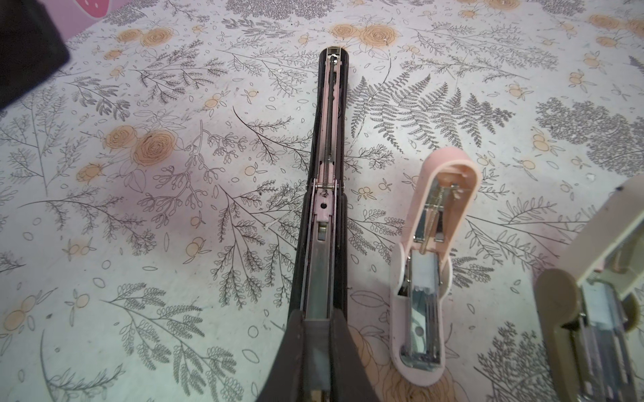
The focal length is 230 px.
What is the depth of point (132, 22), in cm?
31.3
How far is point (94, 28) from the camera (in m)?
0.31
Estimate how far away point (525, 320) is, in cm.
13.1
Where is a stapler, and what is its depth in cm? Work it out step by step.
Pixel: (448, 183)
Edges: (405, 377), (450, 147)
Apparent size = √((450 - 405)² + (377 - 147)²) = 234 px
Physical size ≈ 11.4 cm
Distance from the camera = focal length · physical size / apparent size = 230 · 11.4 / 234 = 11.2 cm
